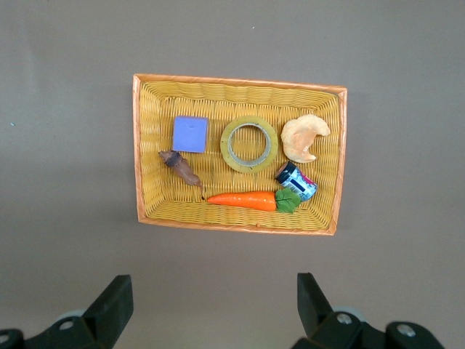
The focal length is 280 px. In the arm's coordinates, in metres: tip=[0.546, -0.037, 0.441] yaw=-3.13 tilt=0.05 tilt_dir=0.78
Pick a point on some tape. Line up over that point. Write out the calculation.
Tape: at (244, 166)
Where the gripper would land: (234, 172)
Error right in the image ≈ 0.020 m
Error up in the image ≈ 0.015 m
Image right, in the arm's axes = (cos(yaw), sin(yaw)) = (cos(-3.13), sin(-3.13)) = (-1.000, -0.012)
Image up, in the arm's axes = (-sin(yaw), cos(yaw)) = (0.012, -1.000)
Move = error right × image right + error up × image up = 0.020 × (-1.000, -0.012) + 0.015 × (0.012, -1.000) = (-0.020, -0.015) m
New position = tip + move = (0.546, -0.037) + (-0.020, -0.015) = (0.526, -0.052) m
Distance to move = √((-0.020)² + (-0.015)²) = 0.025 m
Already lined up (within 0.02 m)? 0.025 ≥ 0.02, so no
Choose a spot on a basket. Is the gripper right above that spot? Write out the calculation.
Basket: at (168, 203)
Where the gripper would land: (234, 172)
Error right in the image ≈ -0.138 m
Error up in the image ≈ -0.059 m
Image right, in the arm's axes = (cos(yaw), sin(yaw)) = (cos(-3.13), sin(-3.13)) = (-1.000, -0.012)
Image up, in the arm's axes = (-sin(yaw), cos(yaw)) = (0.012, -1.000)
Move = error right × image right + error up × image up = -0.138 × (-1.000, -0.012) + (-0.059) × (0.012, -1.000) = (0.137, 0.061) m
New position = tip + move = (0.546, -0.037) + (0.137, 0.061) = (0.683, 0.024) m
Distance to move = √(0.137² + 0.061²) = 0.150 m
Lined up (within 0.02 m)? 0.150 ≥ 0.02, so no
